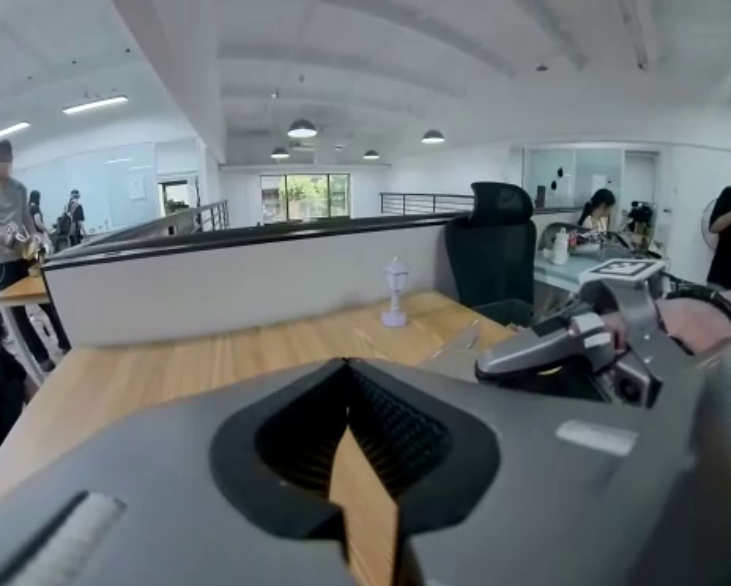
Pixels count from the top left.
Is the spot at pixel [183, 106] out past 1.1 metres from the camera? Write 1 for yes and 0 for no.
1
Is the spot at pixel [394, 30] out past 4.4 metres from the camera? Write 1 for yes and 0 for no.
0
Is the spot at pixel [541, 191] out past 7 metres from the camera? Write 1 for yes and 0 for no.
0
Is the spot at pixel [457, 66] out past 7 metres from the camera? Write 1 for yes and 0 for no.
0
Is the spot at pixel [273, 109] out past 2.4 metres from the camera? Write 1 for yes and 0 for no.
1
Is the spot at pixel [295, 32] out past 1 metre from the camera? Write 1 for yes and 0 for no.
1
